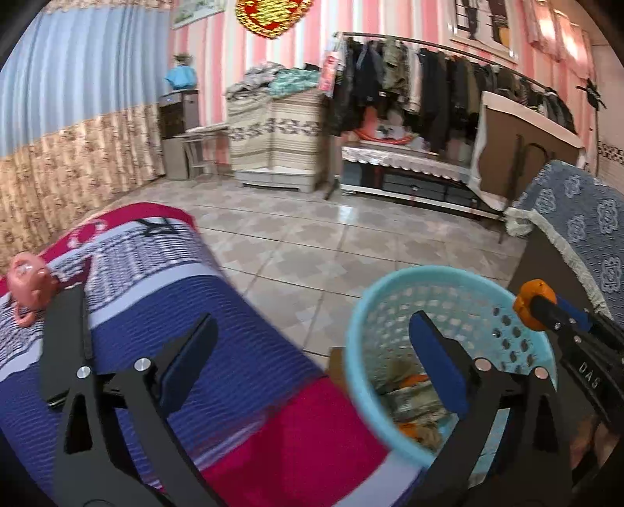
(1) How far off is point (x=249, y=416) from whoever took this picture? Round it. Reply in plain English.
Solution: The depth is 5 inches.
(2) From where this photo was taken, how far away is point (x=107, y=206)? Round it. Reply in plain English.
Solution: Roughly 70 inches from the viewpoint.
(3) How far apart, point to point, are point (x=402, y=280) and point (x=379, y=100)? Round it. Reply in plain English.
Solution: About 63 inches.
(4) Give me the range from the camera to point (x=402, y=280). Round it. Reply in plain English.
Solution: Somewhere near 10 inches.
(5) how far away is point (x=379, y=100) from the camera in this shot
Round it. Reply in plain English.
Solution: Point (x=379, y=100) sits about 55 inches away.
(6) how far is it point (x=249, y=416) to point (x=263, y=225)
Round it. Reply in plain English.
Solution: It's about 53 inches.
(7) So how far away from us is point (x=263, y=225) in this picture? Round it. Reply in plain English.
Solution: About 57 inches.
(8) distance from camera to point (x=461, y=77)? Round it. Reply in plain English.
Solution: 43 inches.
